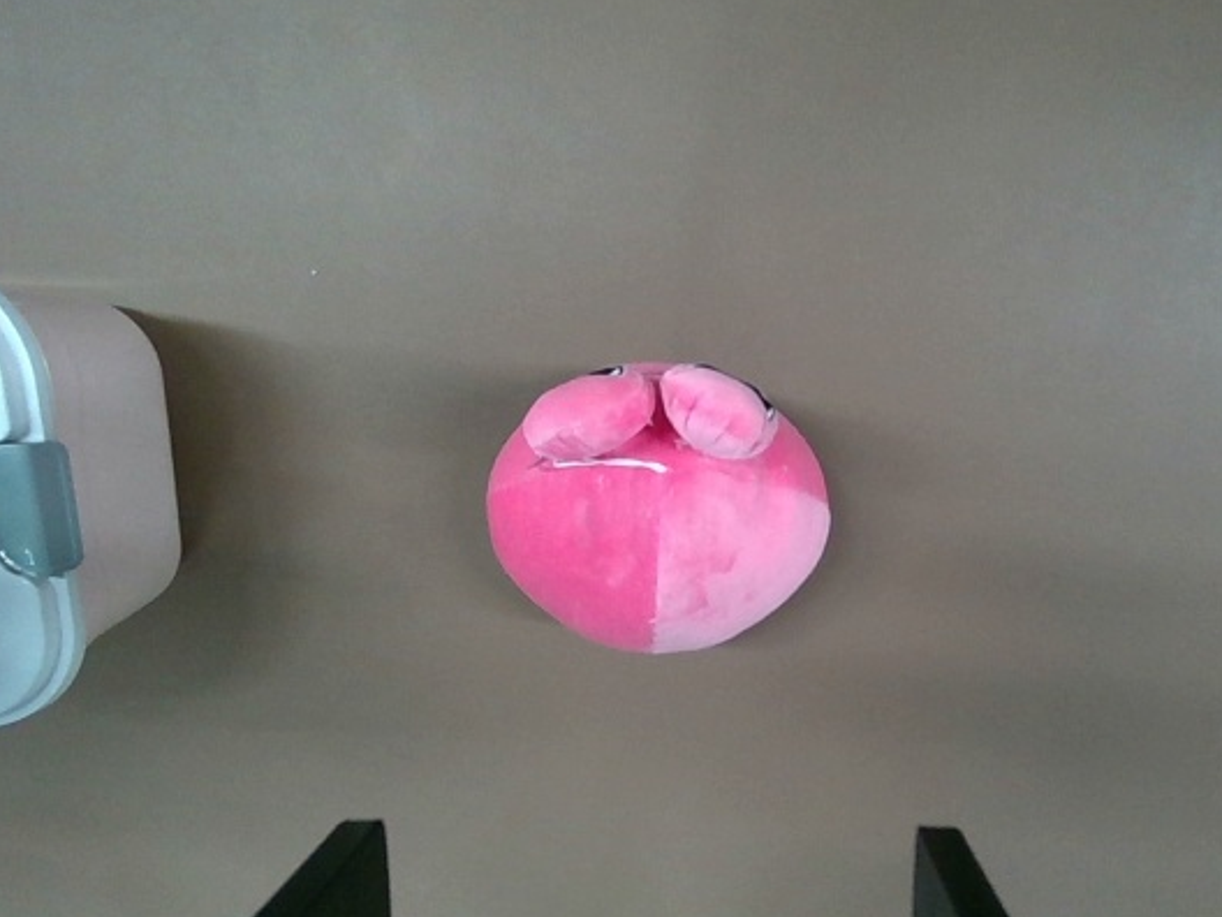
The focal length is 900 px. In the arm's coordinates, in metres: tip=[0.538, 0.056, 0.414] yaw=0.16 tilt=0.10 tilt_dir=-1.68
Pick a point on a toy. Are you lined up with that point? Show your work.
Toy: pixel (656, 496)
Where the gripper would land: (708, 523)
Error right in the image ≈ -0.024 m
Error up in the image ≈ 0.015 m
Image right, in the arm's axes = (cos(yaw), sin(yaw)) = (cos(0.16), sin(0.16)) = (0.987, 0.159)
Image up, in the arm's axes = (-sin(yaw), cos(yaw)) = (-0.159, 0.987)
Move = error right × image right + error up × image up = -0.024 × (0.987, 0.159) + 0.015 × (-0.159, 0.987) = (-0.026, 0.011) m
Goal = tip + move = (0.538, 0.056) + (-0.026, 0.011) = (0.512, 0.067) m
Length of the move = √((-0.026)² + 0.011²) = 0.028 m
Lined up (within 0.02 m)? 0.028 ≥ 0.02, so no
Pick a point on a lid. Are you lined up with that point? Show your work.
Lid: pixel (28, 543)
Where the gripper would land: (708, 523)
Error right in the image ≈ -0.319 m
Error up in the image ≈ -0.001 m
Image right, in the arm's axes = (cos(yaw), sin(yaw)) = (cos(0.16), sin(0.16)) = (0.987, 0.159)
Image up, in the arm's axes = (-sin(yaw), cos(yaw)) = (-0.159, 0.987)
Move = error right × image right + error up × image up = -0.319 × (0.987, 0.159) + (-0.001) × (-0.159, 0.987) = (-0.315, -0.052) m
Goal = tip + move = (0.538, 0.056) + (-0.315, -0.052) = (0.223, 0.004) m
Length of the move = √((-0.315)² + (-0.052)²) = 0.319 m
Lined up (within 0.02 m)? 0.319 ≥ 0.02, so no
